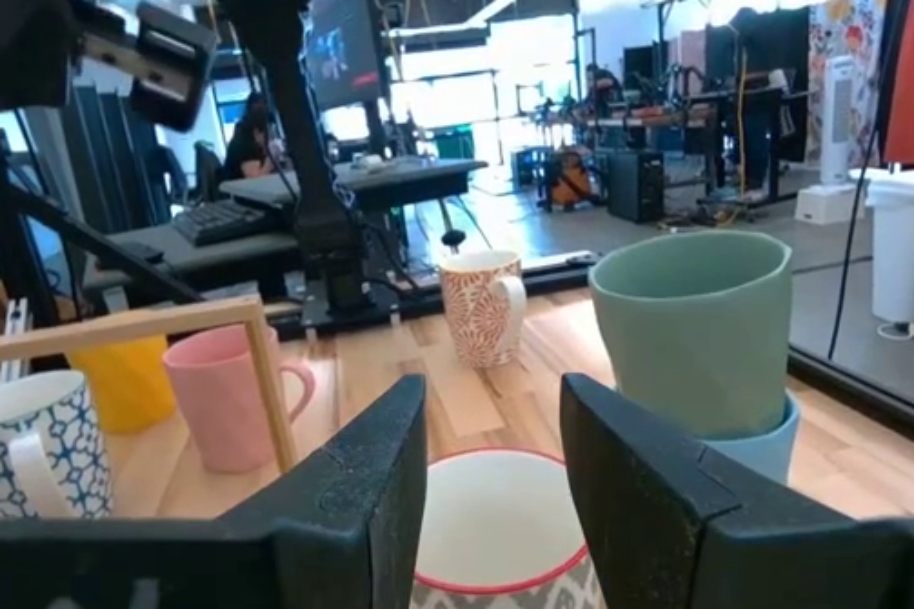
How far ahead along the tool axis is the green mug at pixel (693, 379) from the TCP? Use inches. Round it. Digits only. 5
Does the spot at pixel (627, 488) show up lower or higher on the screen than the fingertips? lower
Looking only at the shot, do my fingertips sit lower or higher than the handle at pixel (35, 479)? higher
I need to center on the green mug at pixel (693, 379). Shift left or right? right
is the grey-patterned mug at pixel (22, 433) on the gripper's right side nope
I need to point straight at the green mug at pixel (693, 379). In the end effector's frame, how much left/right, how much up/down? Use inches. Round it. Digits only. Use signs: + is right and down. (4, 3)
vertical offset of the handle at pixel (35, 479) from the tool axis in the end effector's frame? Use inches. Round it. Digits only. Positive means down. 7
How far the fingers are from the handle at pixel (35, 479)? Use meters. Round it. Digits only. 0.38
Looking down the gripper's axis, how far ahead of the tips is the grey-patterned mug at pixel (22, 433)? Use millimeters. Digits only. 214
